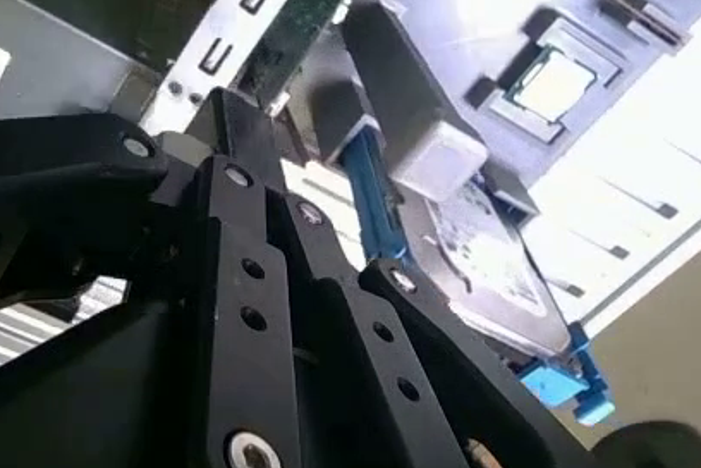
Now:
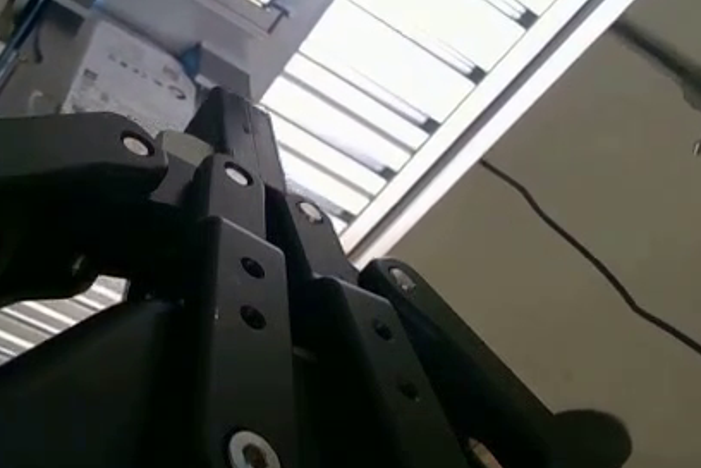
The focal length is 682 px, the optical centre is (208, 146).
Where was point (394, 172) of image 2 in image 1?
[626, 252]
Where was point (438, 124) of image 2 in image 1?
[677, 211]
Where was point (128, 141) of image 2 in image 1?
on the gripper
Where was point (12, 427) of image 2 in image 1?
on the gripper
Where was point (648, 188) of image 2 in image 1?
out of view
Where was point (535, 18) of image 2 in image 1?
out of view
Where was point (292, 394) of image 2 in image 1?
on the gripper
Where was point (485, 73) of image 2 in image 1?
out of view
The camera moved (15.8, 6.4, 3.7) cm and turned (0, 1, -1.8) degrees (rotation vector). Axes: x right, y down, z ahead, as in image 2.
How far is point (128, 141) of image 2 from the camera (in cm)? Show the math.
Match in image 1: it moves with the camera, so can't triangulate
Depth by eye ≈ 11.2 cm
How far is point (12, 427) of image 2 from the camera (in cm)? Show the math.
Match in image 1: it moves with the camera, so can't triangulate
Depth by eye ≈ 6.3 cm
